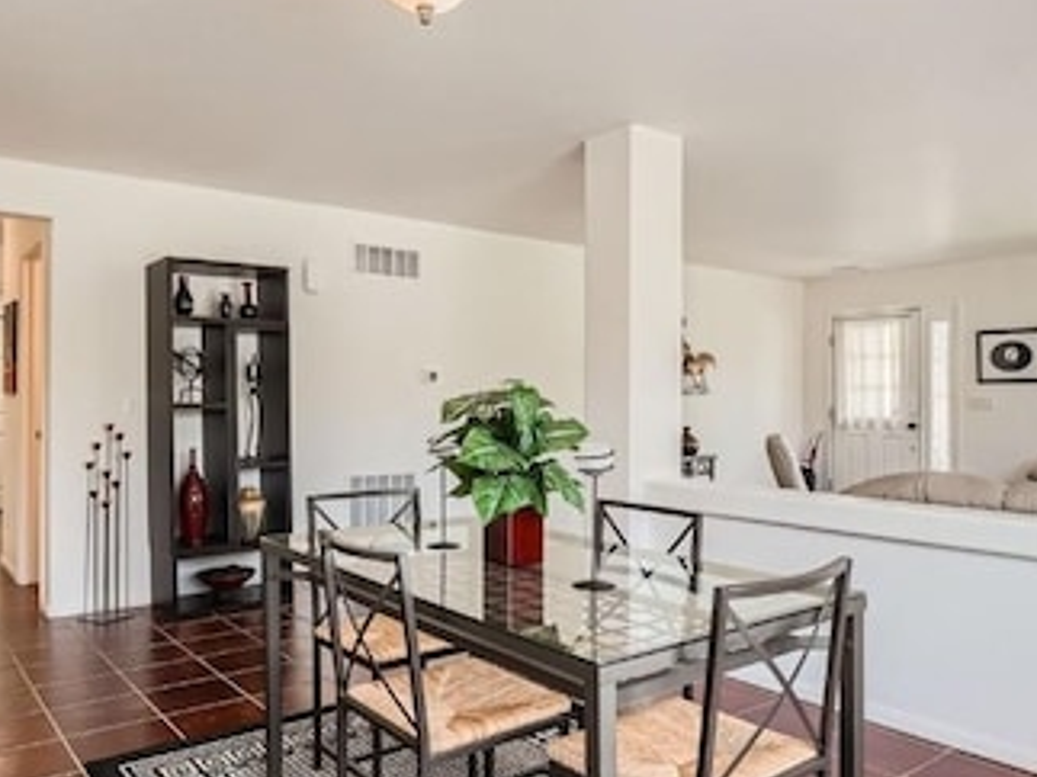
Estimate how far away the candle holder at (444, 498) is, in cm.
288.9
